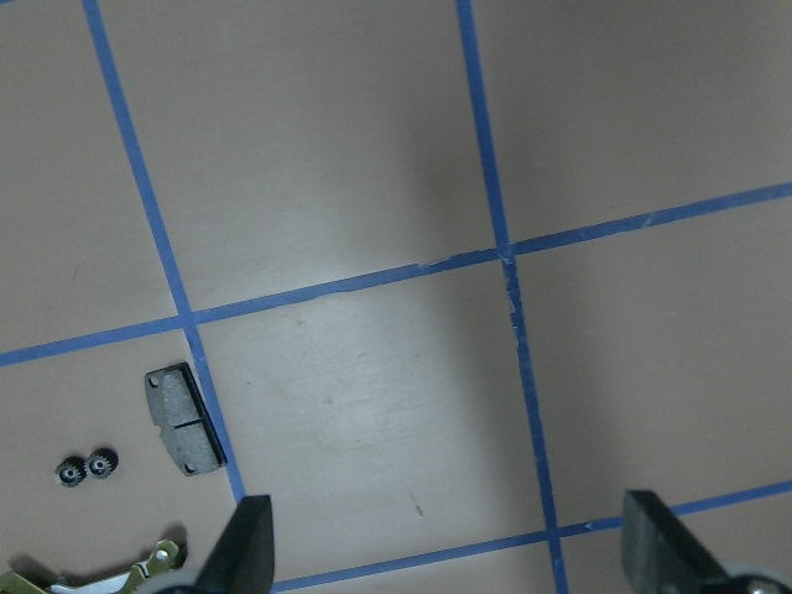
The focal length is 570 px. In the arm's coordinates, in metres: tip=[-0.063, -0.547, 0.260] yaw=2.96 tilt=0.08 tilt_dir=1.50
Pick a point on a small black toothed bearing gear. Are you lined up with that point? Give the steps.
Small black toothed bearing gear: at (103, 460)
Spot straight below the gripper: (415, 308)
Gap right in the picture: about -0.244 m
Gap up in the picture: about -0.116 m
Picture right, in the arm's axes = (cos(yaw), sin(yaw)) = (cos(2.96), sin(2.96)) = (-0.984, 0.181)
Picture up, in the arm's axes = (-sin(yaw), cos(yaw)) = (-0.181, -0.984)
Move = gap right * picture right + gap up * picture up = -0.244 * (-0.984, 0.181) + (-0.116) * (-0.181, -0.984) = (0.261, 0.070) m
Target = tip + move = (-0.063, -0.547) + (0.261, 0.070) = (0.198, -0.477) m
Length of the move = sqrt(0.261^2 + 0.070^2) = 0.270 m
Lined up (within 0.02 m)? 0.270 >= 0.02, so no
